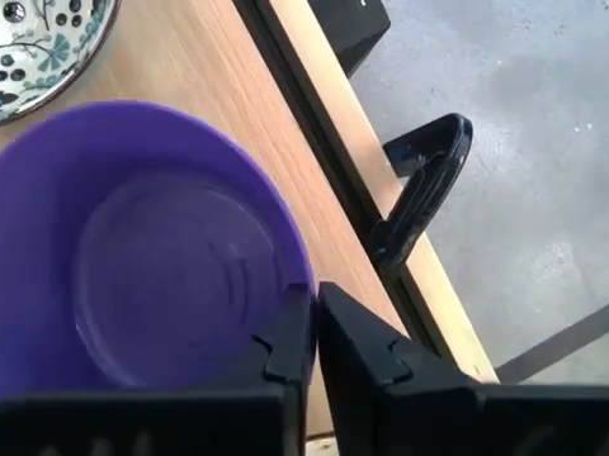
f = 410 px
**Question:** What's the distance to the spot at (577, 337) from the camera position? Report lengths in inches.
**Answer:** 46.1 in

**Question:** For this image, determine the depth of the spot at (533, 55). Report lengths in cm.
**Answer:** 112.3 cm

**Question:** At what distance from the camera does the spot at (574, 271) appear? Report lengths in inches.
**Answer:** 45.6 in

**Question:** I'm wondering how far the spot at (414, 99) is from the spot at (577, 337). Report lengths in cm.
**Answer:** 79.2 cm

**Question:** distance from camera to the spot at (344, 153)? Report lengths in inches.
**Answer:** 9.0 in

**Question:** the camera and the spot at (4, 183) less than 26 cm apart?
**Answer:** yes

